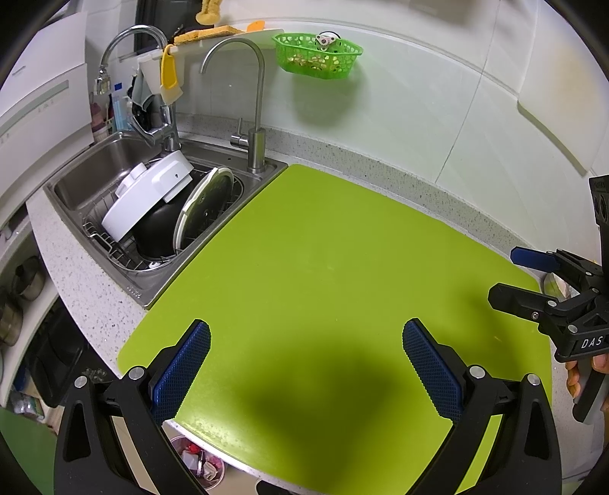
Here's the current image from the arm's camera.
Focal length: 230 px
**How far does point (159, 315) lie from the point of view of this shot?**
Approx. 23.5 centimetres.

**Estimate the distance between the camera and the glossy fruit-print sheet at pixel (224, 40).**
Can't see any glossy fruit-print sheet.

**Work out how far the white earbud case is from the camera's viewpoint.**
No white earbud case in view.

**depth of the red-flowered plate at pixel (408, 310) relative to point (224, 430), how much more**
Not in this picture.

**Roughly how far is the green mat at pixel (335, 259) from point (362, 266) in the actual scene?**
Approx. 4.1 centimetres.

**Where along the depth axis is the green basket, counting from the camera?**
Approx. 26.6 centimetres.

